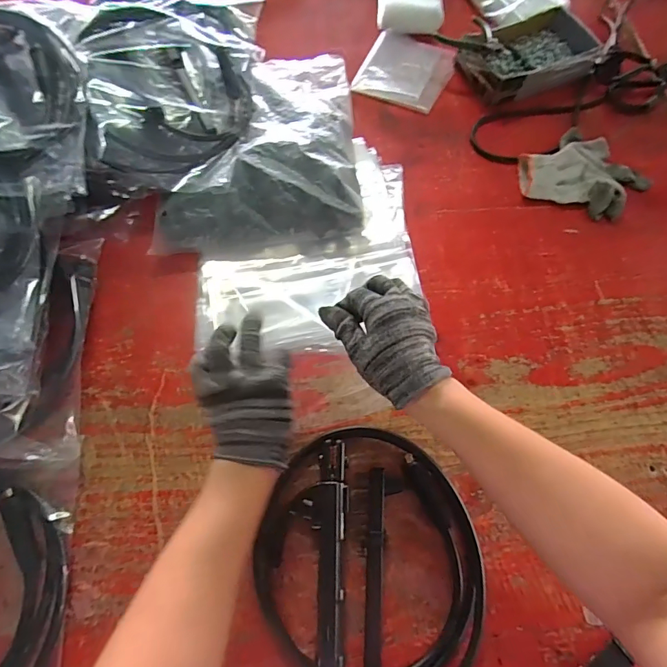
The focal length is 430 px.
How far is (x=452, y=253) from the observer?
0.587 meters

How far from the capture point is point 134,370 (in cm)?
51.6

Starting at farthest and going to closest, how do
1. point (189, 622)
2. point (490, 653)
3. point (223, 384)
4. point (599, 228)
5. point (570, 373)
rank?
point (599, 228), point (570, 373), point (490, 653), point (223, 384), point (189, 622)

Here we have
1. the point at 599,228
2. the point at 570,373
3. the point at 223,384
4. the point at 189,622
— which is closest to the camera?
the point at 189,622

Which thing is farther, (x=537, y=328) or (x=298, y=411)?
(x=537, y=328)

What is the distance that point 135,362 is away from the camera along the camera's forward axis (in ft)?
1.706

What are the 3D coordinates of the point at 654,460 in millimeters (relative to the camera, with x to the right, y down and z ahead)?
(355, 140, 478)

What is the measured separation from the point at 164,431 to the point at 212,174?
0.331 m

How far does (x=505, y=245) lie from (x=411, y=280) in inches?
6.09

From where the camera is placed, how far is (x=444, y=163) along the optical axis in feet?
2.152

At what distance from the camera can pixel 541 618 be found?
41.5cm

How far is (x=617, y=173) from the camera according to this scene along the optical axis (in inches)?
25.02

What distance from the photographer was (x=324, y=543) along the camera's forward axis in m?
0.418

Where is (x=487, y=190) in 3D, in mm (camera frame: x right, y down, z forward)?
(227, -210, 634)

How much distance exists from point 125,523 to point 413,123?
68.0cm

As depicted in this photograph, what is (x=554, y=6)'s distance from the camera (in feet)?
2.386

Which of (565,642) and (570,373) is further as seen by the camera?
(570,373)

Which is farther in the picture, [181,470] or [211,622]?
[181,470]

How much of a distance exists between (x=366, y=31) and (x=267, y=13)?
0.693 ft

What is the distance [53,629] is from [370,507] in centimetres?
31.8

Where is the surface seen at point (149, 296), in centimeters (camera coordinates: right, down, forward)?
(-23.5, -4.7, 55.1)

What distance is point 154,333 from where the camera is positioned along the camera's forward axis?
533 mm

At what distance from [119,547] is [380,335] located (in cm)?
34.6
